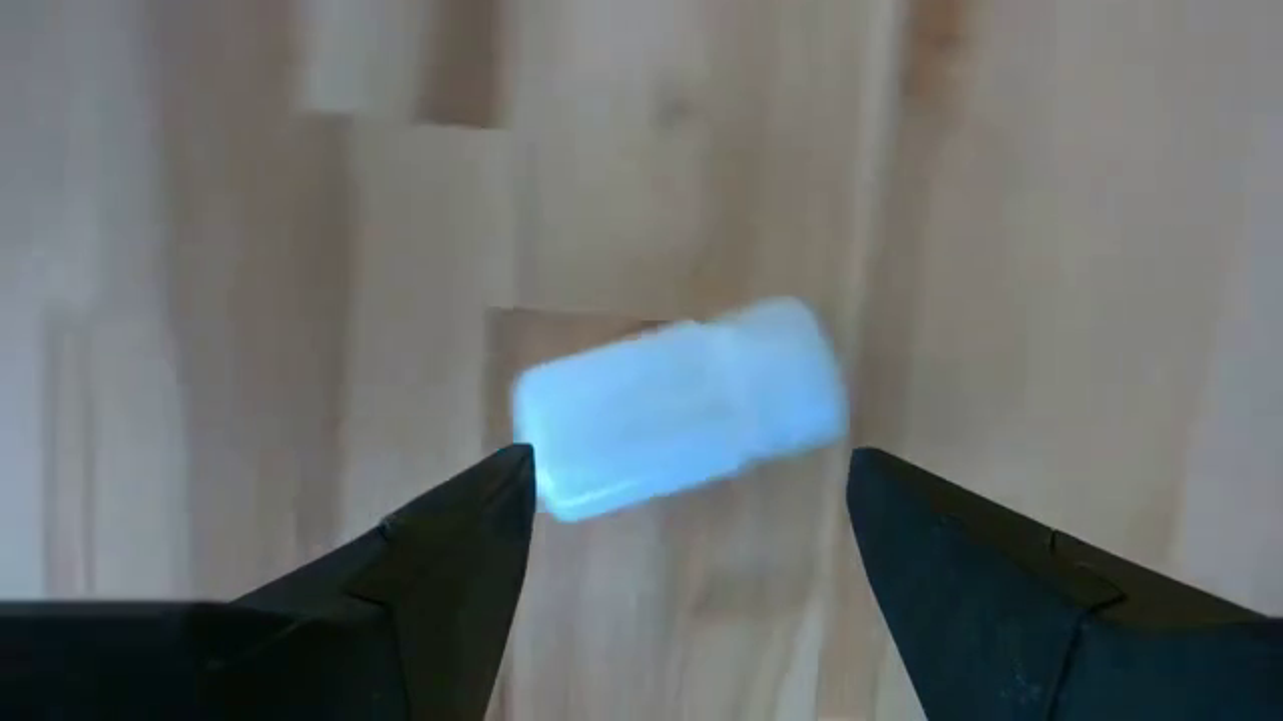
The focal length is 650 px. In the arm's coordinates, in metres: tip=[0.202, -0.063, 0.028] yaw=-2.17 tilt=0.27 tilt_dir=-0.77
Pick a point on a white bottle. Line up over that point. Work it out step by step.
White bottle: pixel (652, 413)
Where the gripper would land: (684, 439)
Gap right in the picture ≈ -0.007 m
Gap up in the picture ≈ 0.006 m
Picture right, in the arm's axes = (cos(yaw), sin(yaw)) = (cos(-2.17), sin(-2.17)) = (-0.564, -0.826)
Picture up, in the arm's axes = (-sin(yaw), cos(yaw)) = (0.826, -0.564)
Move = gap right × picture right + gap up × picture up = -0.007 × (-0.564, -0.826) + 0.006 × (0.826, -0.564) = (0.009, 0.002) m
New position = tip + move = (0.202, -0.063) + (0.009, 0.002) = (0.211, -0.061) m
Length of the move = √(0.009² + 0.002²) = 0.009 m
Lined up already (within 0.02 m)? 0.009 < 0.02, so yes
